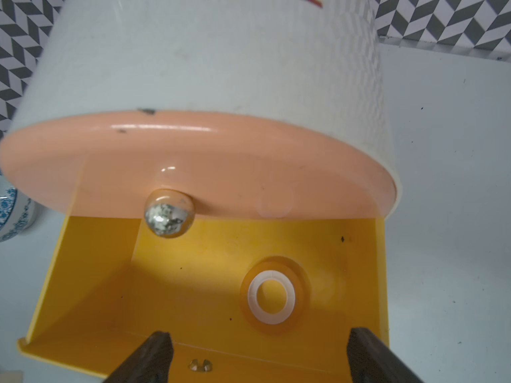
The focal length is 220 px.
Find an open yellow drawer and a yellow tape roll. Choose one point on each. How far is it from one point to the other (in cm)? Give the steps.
Open yellow drawer: at (89, 277), depth ≈ 18.6 cm
Yellow tape roll: at (271, 276), depth ≈ 19.6 cm
Difference in the image plane ≈ 15.3 cm
Depth difference = 19.6 - 18.6 = 1.0 cm
Straight-line distance = sqrt(difference in the image plane^2 + depth difference^2) = sqrt(15.3^2 + 1.0^2) = 15.3 cm
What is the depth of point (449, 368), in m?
0.239
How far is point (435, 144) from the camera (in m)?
0.306
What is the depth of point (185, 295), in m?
0.215
